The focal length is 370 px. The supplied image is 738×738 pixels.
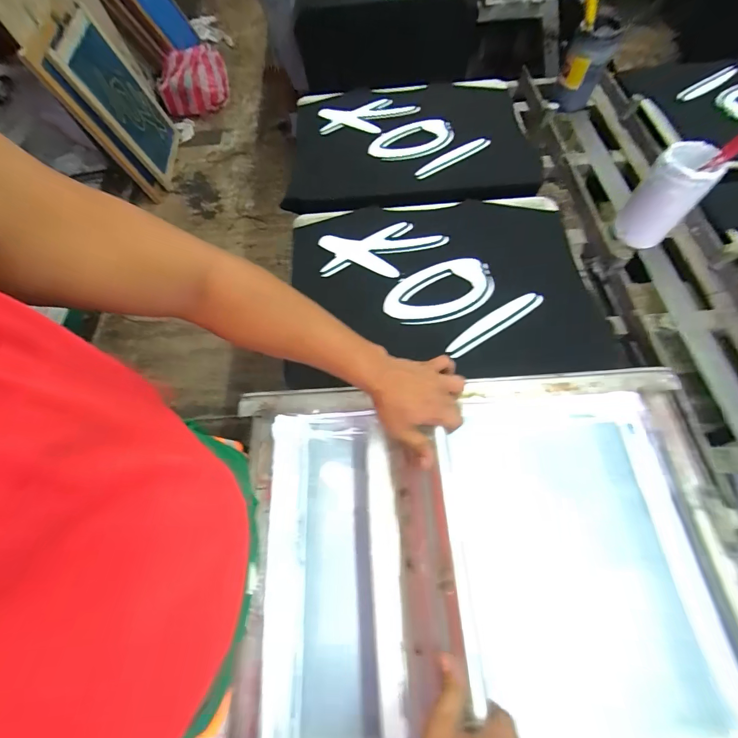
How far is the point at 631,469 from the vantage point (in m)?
0.55

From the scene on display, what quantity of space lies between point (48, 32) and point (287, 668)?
7.367 ft

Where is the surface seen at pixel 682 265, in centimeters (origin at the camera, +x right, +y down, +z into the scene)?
(63.2, -21.3, 74.6)

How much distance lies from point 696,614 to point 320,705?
1.554 feet

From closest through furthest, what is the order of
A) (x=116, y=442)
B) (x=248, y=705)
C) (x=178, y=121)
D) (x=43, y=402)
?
(x=43, y=402) → (x=116, y=442) → (x=248, y=705) → (x=178, y=121)

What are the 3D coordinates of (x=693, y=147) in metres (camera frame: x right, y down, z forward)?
(0.549, -0.376, 0.612)

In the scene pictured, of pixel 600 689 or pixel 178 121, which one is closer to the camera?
pixel 600 689

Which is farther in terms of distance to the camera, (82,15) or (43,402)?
(82,15)

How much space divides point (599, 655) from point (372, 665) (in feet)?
0.91

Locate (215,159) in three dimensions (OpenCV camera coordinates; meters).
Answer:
(-0.892, -1.225, 2.039)

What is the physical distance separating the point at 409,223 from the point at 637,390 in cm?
51.3

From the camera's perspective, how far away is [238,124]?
89.97 inches

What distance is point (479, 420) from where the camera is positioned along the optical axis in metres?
0.58

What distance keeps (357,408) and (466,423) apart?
6.68 inches

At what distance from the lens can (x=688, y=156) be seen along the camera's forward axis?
61.9 cm

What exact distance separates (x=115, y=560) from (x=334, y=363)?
257 millimetres

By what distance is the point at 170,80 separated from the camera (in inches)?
80.26

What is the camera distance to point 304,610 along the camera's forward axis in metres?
0.50

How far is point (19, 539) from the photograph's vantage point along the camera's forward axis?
167 mm

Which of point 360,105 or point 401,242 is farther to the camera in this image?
point 360,105

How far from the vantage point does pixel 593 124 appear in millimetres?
1028

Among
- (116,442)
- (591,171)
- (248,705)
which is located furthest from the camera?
(591,171)

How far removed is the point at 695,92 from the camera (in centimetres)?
96.3
